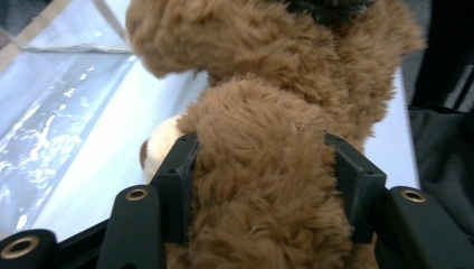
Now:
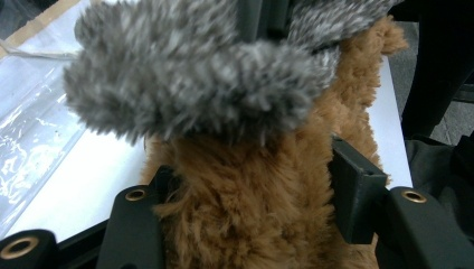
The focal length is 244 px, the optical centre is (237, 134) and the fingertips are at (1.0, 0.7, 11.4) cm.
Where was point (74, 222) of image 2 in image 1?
[95, 204]
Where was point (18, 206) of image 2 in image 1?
[45, 191]
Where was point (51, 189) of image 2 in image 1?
[73, 175]
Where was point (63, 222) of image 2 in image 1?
[85, 204]
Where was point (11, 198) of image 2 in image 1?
[39, 184]
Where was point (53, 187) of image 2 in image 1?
[74, 173]
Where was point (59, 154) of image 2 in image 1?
[77, 141]
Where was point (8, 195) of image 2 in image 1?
[35, 181]
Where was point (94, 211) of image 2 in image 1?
[112, 193]
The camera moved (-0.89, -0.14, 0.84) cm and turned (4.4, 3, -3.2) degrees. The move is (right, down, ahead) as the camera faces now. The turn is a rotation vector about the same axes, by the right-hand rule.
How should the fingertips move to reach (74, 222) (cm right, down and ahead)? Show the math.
In image 1: (95, 204)
Lens distortion: small
Corrected for the turn = (95, 204) rotated by (-4.4, -3, 3.2) degrees = (69, 219)
Shift in x = 69 - 74 = -5 px, too small to triangulate
Estimated depth ≈ 19.3 cm
Right of the camera ≈ -13.1 cm
Down from the camera ≈ 7.0 cm
From the fingertips = (right, down, depth) - fingertips = (-13.1, 7.0, 19.3) - (1.0, 0.7, 11.4) = (-14.1, 6.3, 7.9) cm
Between the fingers? no
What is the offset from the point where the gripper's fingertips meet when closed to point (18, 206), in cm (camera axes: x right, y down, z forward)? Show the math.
In image 1: (45, 191)
Lens distortion: small
Corrected for the turn = (45, 191) rotated by (-4.4, -3, 3.2) degrees = (15, 202)
Shift in y = 202 - 206 = -4 px, too small to triangulate
Estimated depth ≈ 20.4 cm
Right of the camera ≈ -18.5 cm
Down from the camera ≈ 6.1 cm
From the fingertips = (right, down, depth) - fingertips = (-18.5, 6.1, 20.4) - (1.0, 0.7, 11.4) = (-19.5, 5.4, 9.0) cm
Between the fingers? no
